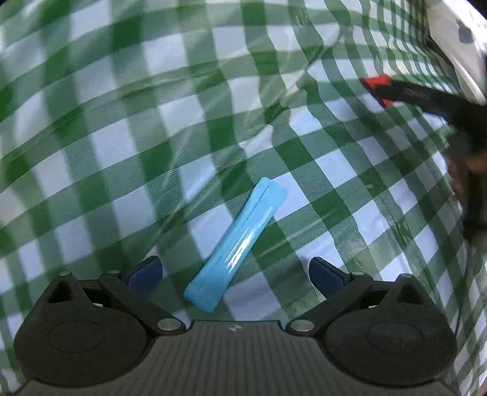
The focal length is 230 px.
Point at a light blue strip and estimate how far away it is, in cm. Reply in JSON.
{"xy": [205, 290], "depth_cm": 14.1}
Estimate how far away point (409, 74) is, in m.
0.270
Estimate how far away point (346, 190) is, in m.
0.176
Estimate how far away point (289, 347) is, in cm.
4.9
